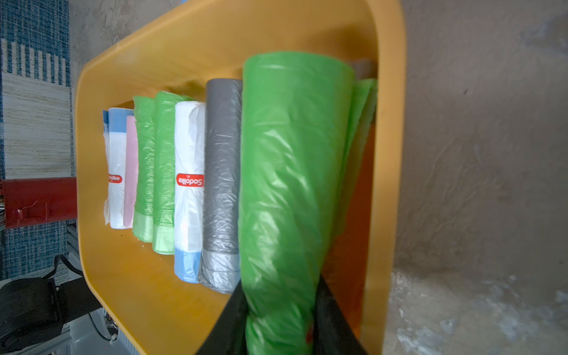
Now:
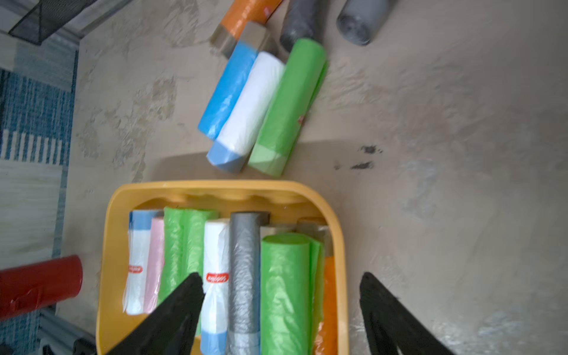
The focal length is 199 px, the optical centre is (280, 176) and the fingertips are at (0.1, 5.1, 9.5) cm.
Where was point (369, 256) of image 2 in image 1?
[436, 147]
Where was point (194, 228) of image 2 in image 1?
[165, 117]
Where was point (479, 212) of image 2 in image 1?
out of view
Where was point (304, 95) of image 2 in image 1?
out of view
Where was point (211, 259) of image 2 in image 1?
[181, 153]
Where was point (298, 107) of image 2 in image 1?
out of view
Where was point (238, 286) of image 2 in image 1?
[213, 187]
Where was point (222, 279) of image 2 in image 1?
[196, 183]
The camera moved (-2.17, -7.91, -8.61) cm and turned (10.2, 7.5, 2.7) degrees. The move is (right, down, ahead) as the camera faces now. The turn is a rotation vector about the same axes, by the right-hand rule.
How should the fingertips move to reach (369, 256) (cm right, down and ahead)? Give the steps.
In image 1: (436, 147)
Lens distortion: small, but non-square pixels can throw off triangulation
Depth ≈ 21.3 cm
Right of the camera ≈ 9.6 cm
Down from the camera ≈ 8.0 cm
From the fingertips = (right, down, depth) - fingertips = (9.6, 8.0, 21.3) - (0.1, 5.1, 9.5) = (9.5, 2.9, 11.8) cm
If I closed now, would that point be between the fingertips? no
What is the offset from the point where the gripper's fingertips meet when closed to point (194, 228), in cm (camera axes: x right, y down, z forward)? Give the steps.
In image 1: (165, 117)
Lens distortion: small, but non-square pixels can throw off triangulation
Depth ≈ 26.7 cm
Right of the camera ≈ -11.5 cm
Down from the camera ≈ 6.6 cm
From the fingertips = (right, down, depth) - fingertips = (-11.5, 6.6, 26.7) - (0.1, 5.1, 9.5) = (-11.6, 1.5, 17.2) cm
If I closed now, would that point be between the fingertips? no
